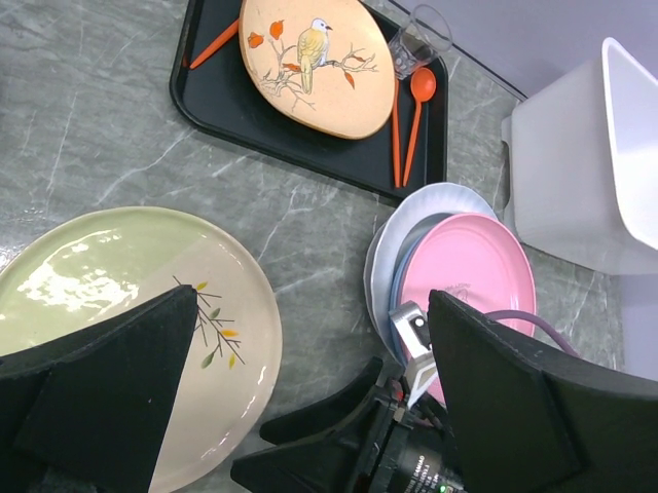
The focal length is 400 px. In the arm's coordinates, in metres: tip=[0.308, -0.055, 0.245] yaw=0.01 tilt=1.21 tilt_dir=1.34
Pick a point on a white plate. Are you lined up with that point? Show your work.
White plate: pixel (437, 197)
Spot straight below the gripper: (175, 328)
Offset right in the image ≈ 0.230 m
Offset up in the image ≈ 0.142 m
Image right, in the arm's axes = (cos(yaw), sin(yaw)) = (cos(0.01), sin(0.01)) = (1.000, 0.010)
Image up, in the arm's axes = (-sin(yaw), cos(yaw)) = (-0.010, 1.000)
Move = offset right × image right + offset up × image up = 0.230 × (1.000, 0.010) + 0.142 × (-0.010, 1.000) = (0.229, 0.144) m
Goal = tip + move = (0.308, -0.055) + (0.229, 0.144) = (0.537, 0.089) m
Length of the move = √(0.229² + 0.144²) = 0.271 m
Lined up (within 0.02 m)? 0.271 ≥ 0.02, so no
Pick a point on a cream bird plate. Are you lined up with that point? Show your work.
Cream bird plate: pixel (316, 57)
Spot straight below the gripper: (175, 328)
Offset right in the image ≈ 0.116 m
Offset up in the image ≈ 0.312 m
Image right, in the arm's axes = (cos(yaw), sin(yaw)) = (cos(0.01), sin(0.01)) = (1.000, 0.010)
Image up, in the arm's axes = (-sin(yaw), cos(yaw)) = (-0.010, 1.000)
Move = offset right × image right + offset up × image up = 0.116 × (1.000, 0.010) + 0.312 × (-0.010, 1.000) = (0.113, 0.313) m
Goal = tip + move = (0.308, -0.055) + (0.113, 0.313) = (0.421, 0.258) m
Length of the move = √(0.113² + 0.313²) = 0.333 m
Lined up (within 0.02 m)? 0.333 ≥ 0.02, so no
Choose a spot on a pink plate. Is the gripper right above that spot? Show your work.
Pink plate: pixel (469, 257)
Spot straight below the gripper: (175, 328)
Offset right in the image ≈ 0.283 m
Offset up in the image ≈ 0.087 m
Image right, in the arm's axes = (cos(yaw), sin(yaw)) = (cos(0.01), sin(0.01)) = (1.000, 0.010)
Image up, in the arm's axes = (-sin(yaw), cos(yaw)) = (-0.010, 1.000)
Move = offset right × image right + offset up × image up = 0.283 × (1.000, 0.010) + 0.087 × (-0.010, 1.000) = (0.282, 0.090) m
Goal = tip + move = (0.308, -0.055) + (0.282, 0.090) = (0.590, 0.035) m
Length of the move = √(0.282² + 0.090²) = 0.296 m
Lined up (within 0.02 m)? 0.296 ≥ 0.02, so no
